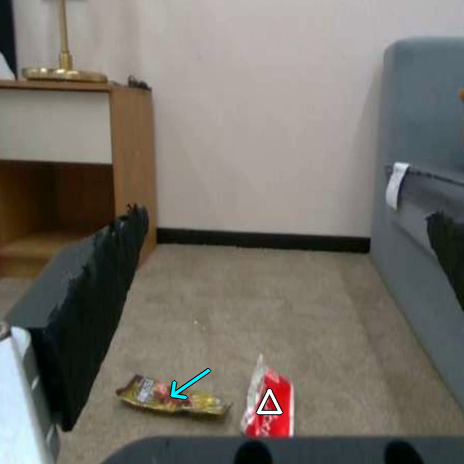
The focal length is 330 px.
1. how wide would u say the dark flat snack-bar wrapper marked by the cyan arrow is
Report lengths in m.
0.047 m.
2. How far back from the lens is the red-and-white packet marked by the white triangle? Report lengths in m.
0.599 m.
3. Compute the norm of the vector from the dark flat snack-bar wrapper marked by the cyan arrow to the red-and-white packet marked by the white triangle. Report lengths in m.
0.183 m.
